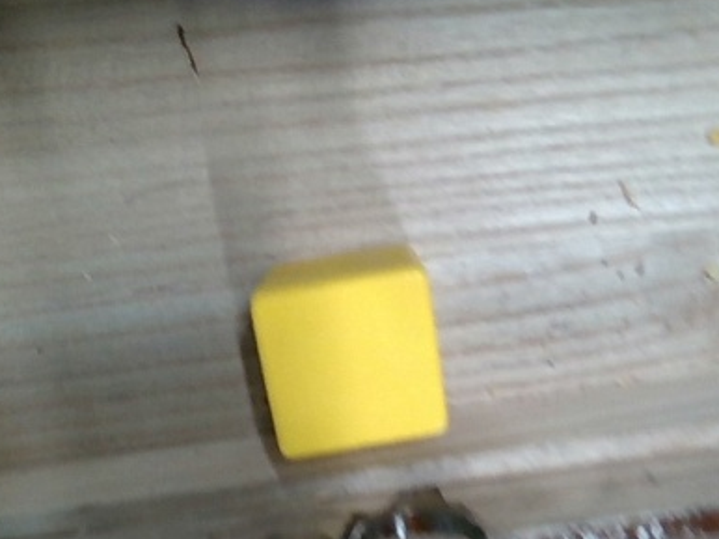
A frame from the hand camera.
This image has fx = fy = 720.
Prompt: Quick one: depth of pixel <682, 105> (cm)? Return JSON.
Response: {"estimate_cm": 23.7}

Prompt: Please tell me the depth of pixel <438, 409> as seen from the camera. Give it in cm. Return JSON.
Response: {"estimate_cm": 22.2}

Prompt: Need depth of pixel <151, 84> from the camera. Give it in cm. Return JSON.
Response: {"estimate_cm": 23.3}

